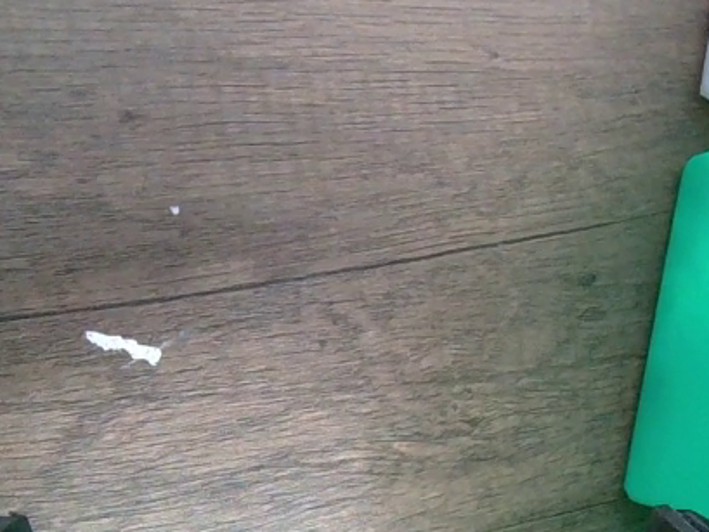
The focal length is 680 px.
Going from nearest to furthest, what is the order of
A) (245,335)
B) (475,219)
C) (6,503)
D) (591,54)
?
1. (6,503)
2. (245,335)
3. (475,219)
4. (591,54)

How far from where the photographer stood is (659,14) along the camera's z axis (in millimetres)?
209

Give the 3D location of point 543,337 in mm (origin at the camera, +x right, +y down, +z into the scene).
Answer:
(50, 19, 179)

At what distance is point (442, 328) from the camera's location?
0.542ft

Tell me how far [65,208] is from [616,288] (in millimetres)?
145

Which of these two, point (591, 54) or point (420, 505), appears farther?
point (591, 54)

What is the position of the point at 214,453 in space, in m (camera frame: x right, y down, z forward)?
(-0.029, 0.039, 0.137)

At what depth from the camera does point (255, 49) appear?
0.15 metres

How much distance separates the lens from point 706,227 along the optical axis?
19.1 cm

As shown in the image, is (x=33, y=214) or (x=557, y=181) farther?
(x=557, y=181)

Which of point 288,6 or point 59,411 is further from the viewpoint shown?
point 288,6

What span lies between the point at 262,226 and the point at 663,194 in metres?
0.13

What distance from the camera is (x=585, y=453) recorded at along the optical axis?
18.3cm

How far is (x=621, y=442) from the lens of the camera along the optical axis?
0.621 feet

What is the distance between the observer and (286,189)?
0.15m

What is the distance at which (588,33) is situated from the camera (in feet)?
0.64

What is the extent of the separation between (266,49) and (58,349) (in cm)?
7.6

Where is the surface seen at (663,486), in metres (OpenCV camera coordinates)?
(0.080, 0.057, 0.175)

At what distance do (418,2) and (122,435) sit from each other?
0.12 meters

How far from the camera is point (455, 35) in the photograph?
173 mm

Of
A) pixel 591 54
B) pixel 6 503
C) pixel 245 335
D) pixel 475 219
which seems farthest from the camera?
pixel 591 54

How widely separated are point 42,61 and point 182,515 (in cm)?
9.2

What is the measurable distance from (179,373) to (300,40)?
0.08 meters
